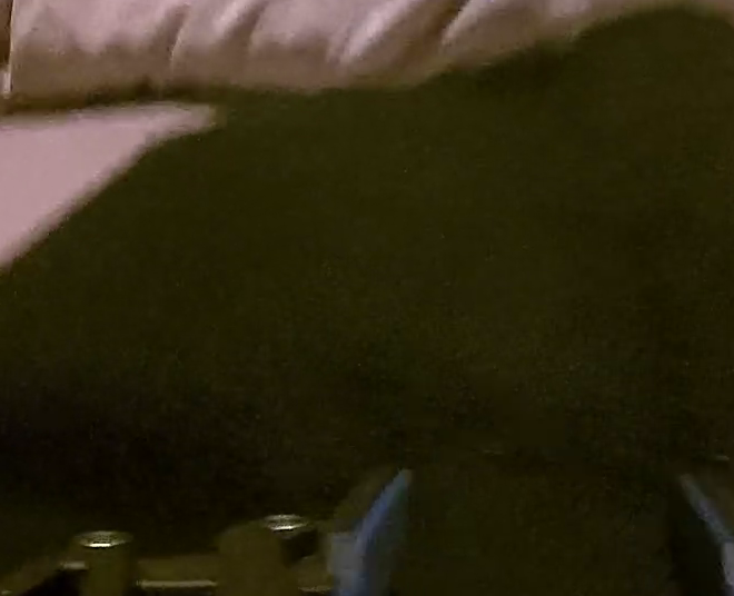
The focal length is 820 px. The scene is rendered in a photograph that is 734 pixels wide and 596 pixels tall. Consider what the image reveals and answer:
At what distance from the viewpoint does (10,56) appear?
23.19 inches

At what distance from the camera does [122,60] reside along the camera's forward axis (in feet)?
1.83

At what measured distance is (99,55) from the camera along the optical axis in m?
0.56

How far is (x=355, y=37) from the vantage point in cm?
51.1

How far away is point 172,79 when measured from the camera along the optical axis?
22.05 inches

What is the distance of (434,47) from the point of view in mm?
507

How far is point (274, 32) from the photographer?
20.49 inches

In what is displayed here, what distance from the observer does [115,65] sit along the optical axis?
56.1 cm

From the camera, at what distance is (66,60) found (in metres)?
0.57
